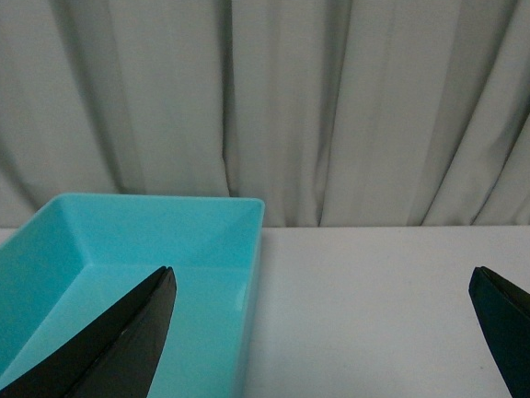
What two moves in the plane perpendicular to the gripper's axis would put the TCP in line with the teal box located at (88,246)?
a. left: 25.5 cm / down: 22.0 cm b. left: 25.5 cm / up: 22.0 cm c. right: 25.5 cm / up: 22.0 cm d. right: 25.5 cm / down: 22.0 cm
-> a.
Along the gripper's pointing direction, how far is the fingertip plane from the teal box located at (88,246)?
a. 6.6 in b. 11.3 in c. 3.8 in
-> b.
